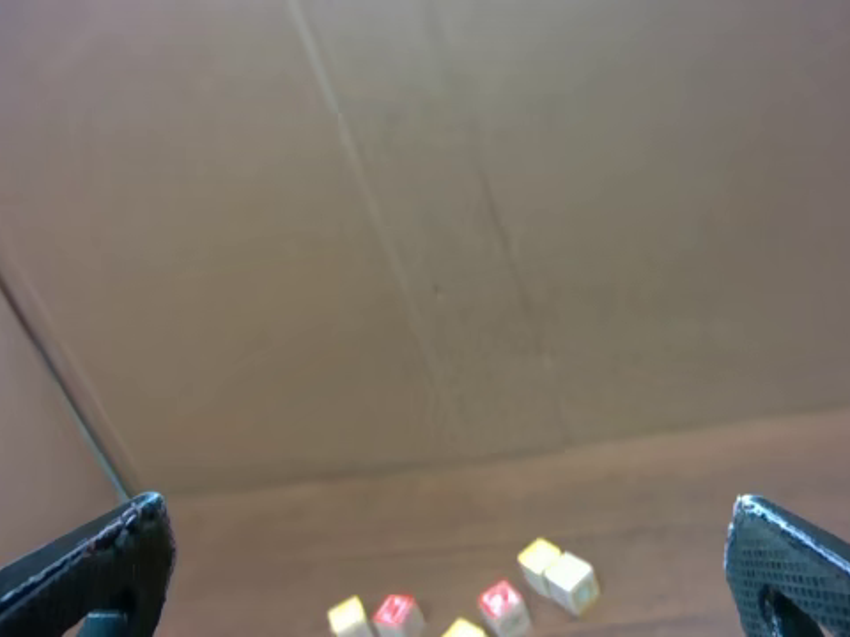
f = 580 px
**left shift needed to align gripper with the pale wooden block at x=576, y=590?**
no

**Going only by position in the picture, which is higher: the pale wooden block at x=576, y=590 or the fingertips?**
The fingertips are higher in the picture.

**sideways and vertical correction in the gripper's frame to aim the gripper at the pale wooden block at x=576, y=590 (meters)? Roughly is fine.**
Shift 0.10 m right and 0.33 m down.

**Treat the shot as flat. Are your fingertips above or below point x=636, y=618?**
The fingertips appear above point x=636, y=618 in the shot.

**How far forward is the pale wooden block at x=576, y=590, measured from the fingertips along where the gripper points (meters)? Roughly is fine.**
Around 0.26 m forward.

